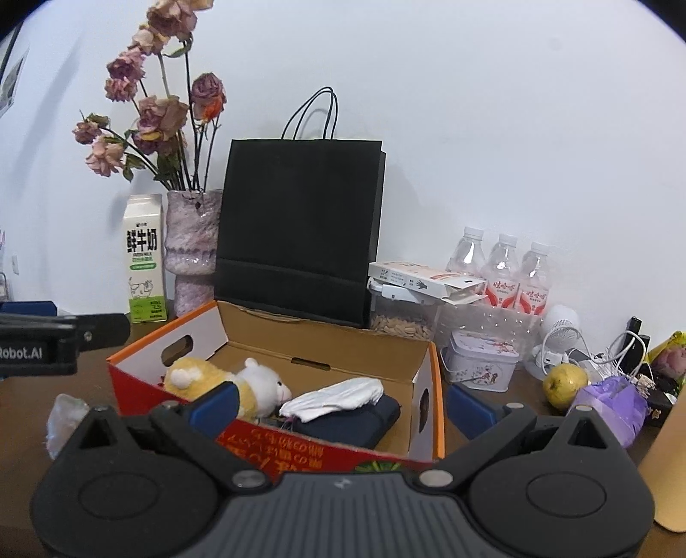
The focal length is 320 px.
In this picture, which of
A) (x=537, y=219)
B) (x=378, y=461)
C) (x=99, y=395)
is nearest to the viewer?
(x=378, y=461)

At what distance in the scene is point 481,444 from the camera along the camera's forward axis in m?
0.07

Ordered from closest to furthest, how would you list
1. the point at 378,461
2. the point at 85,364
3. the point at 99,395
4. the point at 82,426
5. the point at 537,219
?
the point at 82,426, the point at 378,461, the point at 99,395, the point at 85,364, the point at 537,219

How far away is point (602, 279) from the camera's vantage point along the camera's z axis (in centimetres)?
46.8

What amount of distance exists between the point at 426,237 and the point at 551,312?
0.26 meters

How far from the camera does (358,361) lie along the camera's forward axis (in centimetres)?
44.6

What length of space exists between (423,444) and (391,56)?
1.971 ft

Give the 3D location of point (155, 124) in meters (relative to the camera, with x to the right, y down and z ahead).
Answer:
(-0.278, -0.272, 0.349)

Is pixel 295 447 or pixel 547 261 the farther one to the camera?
pixel 547 261

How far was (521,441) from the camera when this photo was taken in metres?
0.07

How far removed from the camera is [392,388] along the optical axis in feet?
1.40

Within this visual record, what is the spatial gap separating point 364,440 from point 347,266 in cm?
25.4

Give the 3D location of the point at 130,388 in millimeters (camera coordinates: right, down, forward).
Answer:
(-210, 77, 255)

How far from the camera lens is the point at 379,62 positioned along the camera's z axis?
0.44 metres

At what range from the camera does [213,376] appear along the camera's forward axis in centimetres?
28.8

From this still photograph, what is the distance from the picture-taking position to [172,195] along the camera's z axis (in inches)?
18.16

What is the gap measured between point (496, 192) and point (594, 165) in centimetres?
22.5

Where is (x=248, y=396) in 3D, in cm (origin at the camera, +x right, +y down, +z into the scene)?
(-9.1, 8.2, 28.6)

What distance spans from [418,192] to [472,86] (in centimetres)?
23.0

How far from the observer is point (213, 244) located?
505 millimetres

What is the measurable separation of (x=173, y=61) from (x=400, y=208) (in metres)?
0.65

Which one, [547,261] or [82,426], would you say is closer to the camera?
[82,426]

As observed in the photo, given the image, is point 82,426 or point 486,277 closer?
point 82,426
